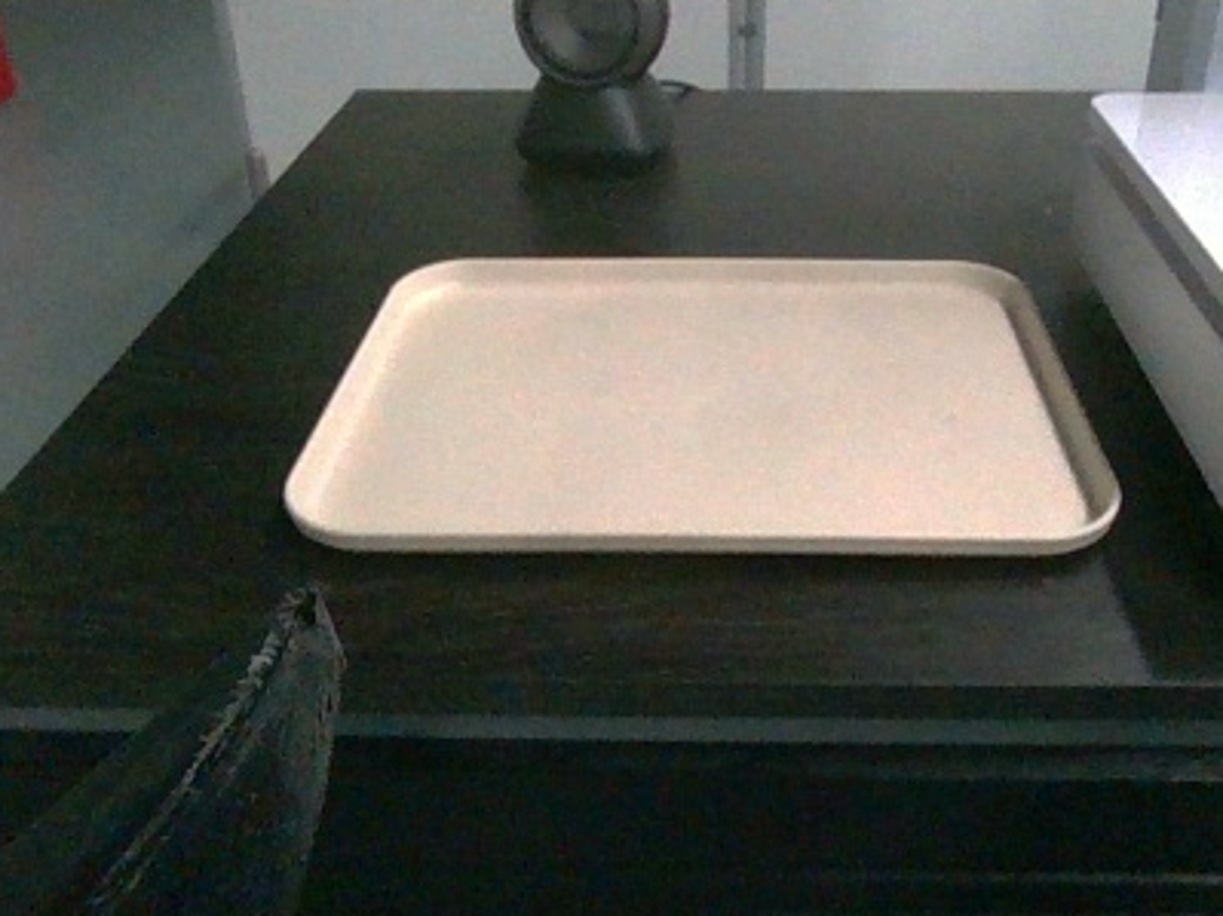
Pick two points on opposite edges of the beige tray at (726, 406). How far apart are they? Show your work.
Real size ≈ 29.8 cm
Edges: (330, 404), (1081, 408)
Size in pixels = √((1081 − 330)² + (408 − 404)²) = 751 px
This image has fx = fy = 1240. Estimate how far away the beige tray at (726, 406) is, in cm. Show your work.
Distance from the camera = focal length × real size ÷ size in pixels = 1240 × 29.8 ÷ 751 = 49.2 cm
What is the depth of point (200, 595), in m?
0.410
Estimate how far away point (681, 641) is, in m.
0.393
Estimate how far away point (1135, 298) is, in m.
0.512
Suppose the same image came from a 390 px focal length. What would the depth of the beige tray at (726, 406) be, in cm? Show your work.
Distance from the camera = focal length × real size ÷ size in pixels = 390 × 29.8 ÷ 751 = 15.5 cm
